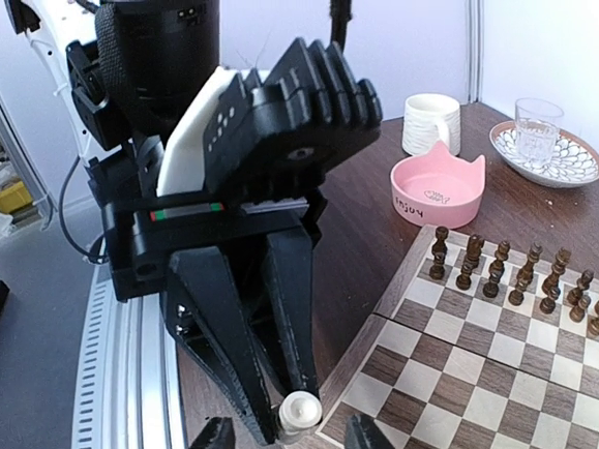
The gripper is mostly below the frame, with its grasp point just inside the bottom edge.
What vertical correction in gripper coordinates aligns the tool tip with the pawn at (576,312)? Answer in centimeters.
6.9cm down
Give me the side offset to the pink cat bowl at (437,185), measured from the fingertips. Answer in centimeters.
21.2cm to the right
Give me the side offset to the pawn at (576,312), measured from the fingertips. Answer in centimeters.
27.0cm to the right
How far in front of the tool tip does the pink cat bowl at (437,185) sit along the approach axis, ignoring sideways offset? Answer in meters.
About 0.391m
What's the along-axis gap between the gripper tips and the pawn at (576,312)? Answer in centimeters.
About 13.6cm
